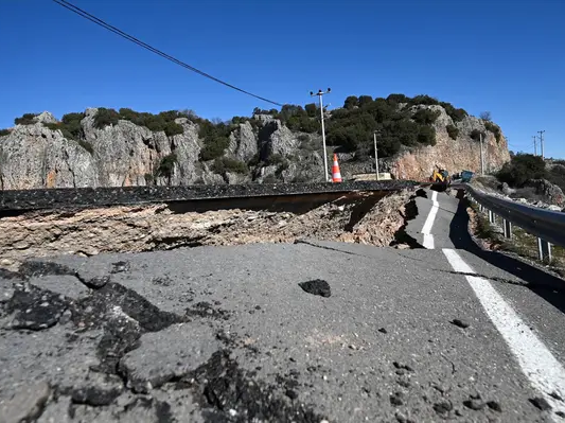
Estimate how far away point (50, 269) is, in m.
2.41
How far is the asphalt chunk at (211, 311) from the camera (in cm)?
233.8
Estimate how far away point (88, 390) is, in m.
1.47
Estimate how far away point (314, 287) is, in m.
3.04
